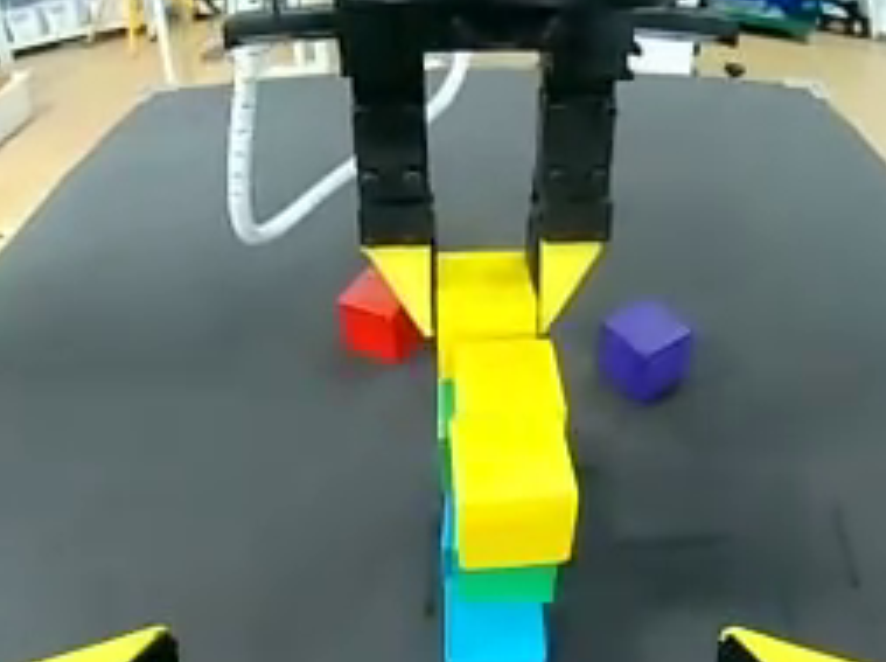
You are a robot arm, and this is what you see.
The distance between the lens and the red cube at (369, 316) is 0.340 m.
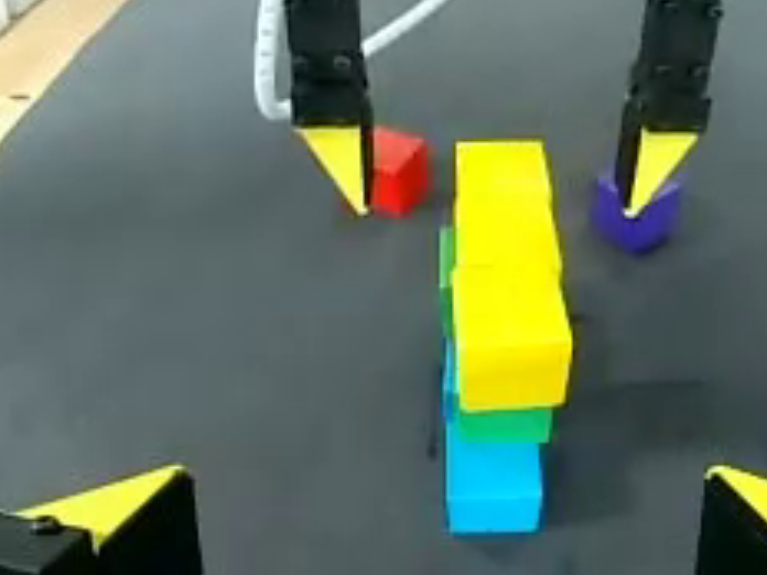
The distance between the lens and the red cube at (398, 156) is 0.343 m.
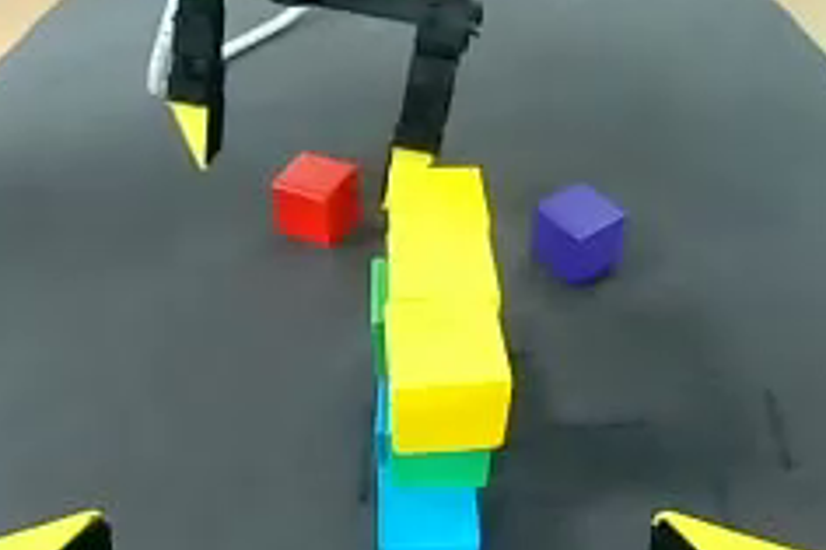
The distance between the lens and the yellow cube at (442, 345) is 0.189 m.
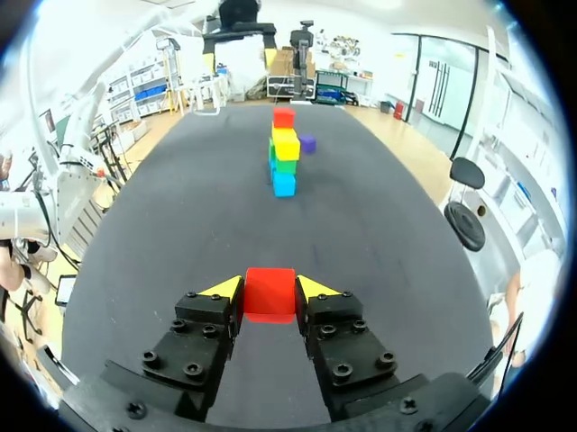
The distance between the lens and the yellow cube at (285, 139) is 0.259 m.
